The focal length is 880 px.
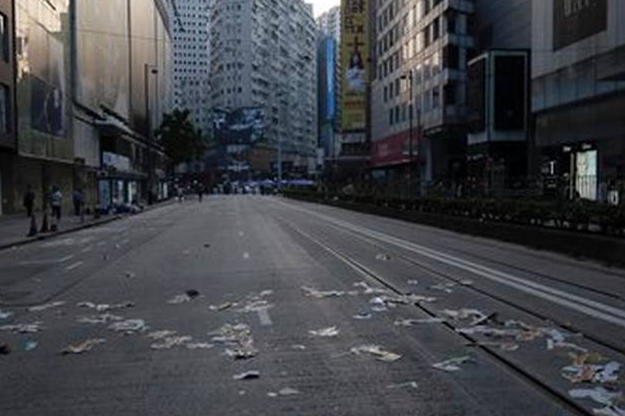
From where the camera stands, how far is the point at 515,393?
7243 mm

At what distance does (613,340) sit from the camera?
9.66 m

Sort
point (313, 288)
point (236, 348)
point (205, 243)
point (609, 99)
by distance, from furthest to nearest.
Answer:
point (609, 99)
point (205, 243)
point (313, 288)
point (236, 348)

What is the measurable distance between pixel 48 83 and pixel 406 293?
50.2 meters

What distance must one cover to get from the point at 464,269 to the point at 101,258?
9651mm

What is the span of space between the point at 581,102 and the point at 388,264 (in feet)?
133

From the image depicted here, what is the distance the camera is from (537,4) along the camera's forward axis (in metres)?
63.6

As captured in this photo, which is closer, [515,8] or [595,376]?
[595,376]

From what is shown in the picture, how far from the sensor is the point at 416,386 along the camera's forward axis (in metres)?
7.52

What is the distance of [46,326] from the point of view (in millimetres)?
11247

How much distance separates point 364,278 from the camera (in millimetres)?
15945

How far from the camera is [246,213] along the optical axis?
2148 inches

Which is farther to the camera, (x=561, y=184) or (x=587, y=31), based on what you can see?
(x=587, y=31)

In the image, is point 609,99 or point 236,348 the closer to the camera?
point 236,348

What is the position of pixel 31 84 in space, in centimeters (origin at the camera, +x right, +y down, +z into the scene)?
(-1752, -769, 5403)

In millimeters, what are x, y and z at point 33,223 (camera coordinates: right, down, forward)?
(-10858, 606, 33673)

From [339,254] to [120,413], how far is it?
1482cm

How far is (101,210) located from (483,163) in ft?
107

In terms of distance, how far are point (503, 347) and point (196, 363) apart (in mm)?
3169

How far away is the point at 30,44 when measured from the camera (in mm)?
54368

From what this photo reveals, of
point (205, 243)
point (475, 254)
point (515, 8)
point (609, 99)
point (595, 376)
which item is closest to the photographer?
point (595, 376)

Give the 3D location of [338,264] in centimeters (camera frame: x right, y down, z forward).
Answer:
(54, 121, 1880)

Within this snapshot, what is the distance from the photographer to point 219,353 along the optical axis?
911cm
